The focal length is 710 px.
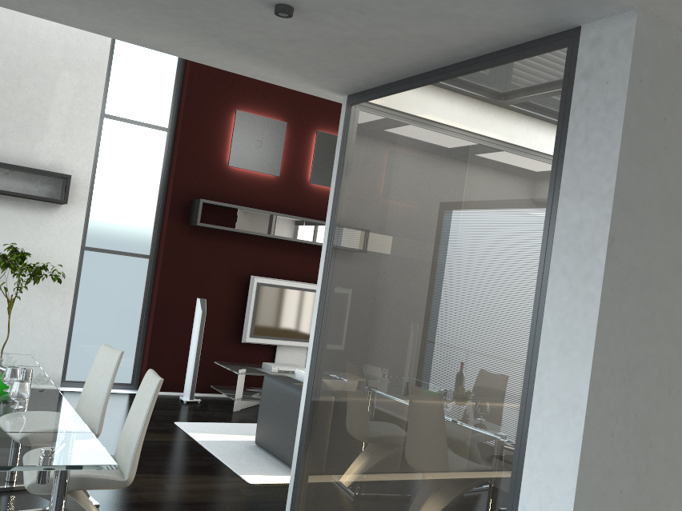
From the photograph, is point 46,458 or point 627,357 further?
point 46,458

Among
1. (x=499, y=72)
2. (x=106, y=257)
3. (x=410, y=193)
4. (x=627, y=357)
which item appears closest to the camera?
(x=627, y=357)

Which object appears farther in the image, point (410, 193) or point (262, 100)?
point (262, 100)

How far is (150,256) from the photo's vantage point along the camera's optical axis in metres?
8.22

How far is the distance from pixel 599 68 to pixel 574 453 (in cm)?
141

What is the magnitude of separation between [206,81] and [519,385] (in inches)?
254

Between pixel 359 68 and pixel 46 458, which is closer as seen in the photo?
pixel 46 458

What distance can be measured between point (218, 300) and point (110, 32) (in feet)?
16.7

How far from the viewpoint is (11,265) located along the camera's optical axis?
6574 millimetres

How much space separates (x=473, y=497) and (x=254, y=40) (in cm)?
233

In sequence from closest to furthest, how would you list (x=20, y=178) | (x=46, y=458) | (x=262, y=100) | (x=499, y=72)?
(x=46, y=458)
(x=499, y=72)
(x=20, y=178)
(x=262, y=100)

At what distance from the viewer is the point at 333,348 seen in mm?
4020

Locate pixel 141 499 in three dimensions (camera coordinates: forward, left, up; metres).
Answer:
(4.60, 1.30, -1.59)

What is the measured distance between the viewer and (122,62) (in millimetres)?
7976

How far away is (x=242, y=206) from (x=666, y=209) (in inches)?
238

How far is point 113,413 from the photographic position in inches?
271

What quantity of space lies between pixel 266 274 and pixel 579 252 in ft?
21.0

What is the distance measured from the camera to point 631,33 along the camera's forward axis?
100 inches

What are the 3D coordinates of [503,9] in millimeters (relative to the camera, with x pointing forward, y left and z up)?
(2703, -613, 933)

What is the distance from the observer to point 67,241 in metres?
7.55

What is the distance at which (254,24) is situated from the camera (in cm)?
324

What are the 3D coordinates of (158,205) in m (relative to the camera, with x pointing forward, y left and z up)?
(8.25, 2.13, 0.58)

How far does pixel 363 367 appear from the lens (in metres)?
3.73
